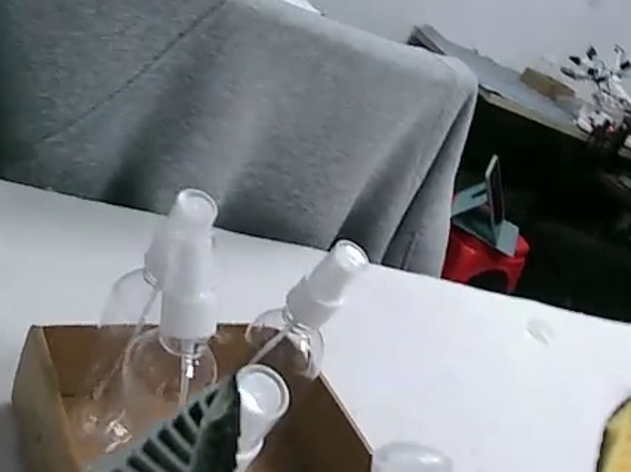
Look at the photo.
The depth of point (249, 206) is 0.547 metres.
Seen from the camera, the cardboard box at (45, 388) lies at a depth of 0.292 metres.
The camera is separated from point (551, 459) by 0.489 metres.
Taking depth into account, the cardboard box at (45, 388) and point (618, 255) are 1.472 metres apart.
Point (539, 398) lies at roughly 0.550 metres from the camera.
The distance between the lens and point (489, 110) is 1.708 metres.
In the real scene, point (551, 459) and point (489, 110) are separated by 1.337 metres, point to point.
